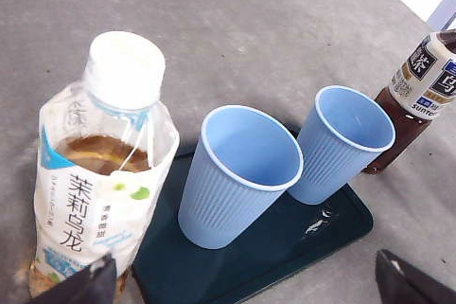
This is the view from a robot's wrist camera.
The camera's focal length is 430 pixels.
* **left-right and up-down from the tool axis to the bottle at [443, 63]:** Right 7.4 inches; up 0.5 inches
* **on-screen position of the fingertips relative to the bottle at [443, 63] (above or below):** Below
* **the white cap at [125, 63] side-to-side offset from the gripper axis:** Left 2.0 inches
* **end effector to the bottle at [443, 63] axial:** 12.6 inches
